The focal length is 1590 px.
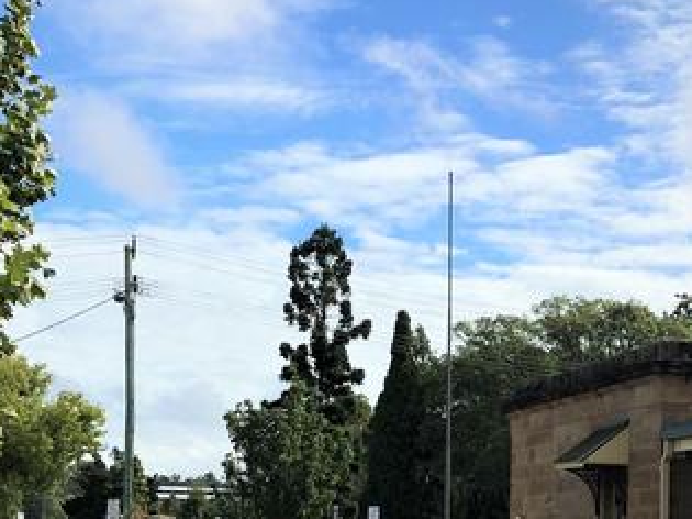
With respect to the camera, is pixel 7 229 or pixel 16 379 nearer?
pixel 7 229

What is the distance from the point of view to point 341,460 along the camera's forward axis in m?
51.2

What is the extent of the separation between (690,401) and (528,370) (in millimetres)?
41858

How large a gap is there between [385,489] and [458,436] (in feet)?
12.4

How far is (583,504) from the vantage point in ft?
78.0

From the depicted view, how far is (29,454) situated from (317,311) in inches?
540

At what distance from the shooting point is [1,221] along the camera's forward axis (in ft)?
41.0

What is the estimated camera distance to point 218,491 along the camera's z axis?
6465cm

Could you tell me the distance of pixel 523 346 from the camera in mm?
63127

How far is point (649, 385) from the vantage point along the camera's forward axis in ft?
69.0

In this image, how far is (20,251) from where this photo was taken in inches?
491

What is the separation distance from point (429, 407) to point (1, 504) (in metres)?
16.6

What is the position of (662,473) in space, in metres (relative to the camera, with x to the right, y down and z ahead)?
(4.12, 2.79, 20.42)

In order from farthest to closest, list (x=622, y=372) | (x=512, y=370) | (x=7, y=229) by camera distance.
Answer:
(x=512, y=370) → (x=622, y=372) → (x=7, y=229)

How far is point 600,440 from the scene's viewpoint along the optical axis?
2199 cm

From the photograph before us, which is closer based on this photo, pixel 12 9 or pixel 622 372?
pixel 12 9

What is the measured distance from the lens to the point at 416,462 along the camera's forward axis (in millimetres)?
59670

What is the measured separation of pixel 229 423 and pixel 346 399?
47.3 feet

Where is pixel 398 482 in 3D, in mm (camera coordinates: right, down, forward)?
(1976, 8369, 59557)

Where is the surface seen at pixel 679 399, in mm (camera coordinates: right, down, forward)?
(4407, 1844, 20708)

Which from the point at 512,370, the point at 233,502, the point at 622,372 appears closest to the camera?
the point at 622,372

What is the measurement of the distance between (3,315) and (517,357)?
51084 mm

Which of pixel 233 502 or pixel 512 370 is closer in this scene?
pixel 233 502
